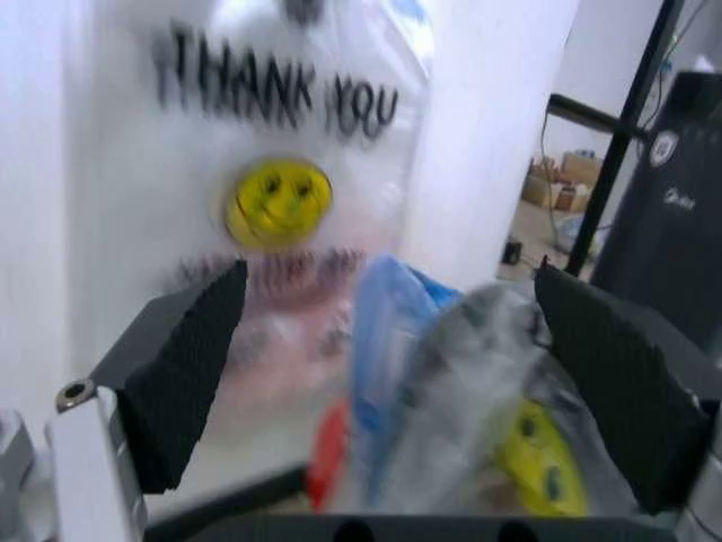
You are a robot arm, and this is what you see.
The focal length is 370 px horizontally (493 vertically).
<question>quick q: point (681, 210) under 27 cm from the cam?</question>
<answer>no</answer>
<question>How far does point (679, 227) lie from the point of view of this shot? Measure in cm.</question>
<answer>It's about 60.0 cm away.</answer>
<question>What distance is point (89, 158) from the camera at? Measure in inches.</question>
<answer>Looks like 10.2 in.</answer>
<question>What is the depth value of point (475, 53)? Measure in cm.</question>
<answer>50.3 cm or so.</answer>
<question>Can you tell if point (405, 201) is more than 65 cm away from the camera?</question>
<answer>no</answer>
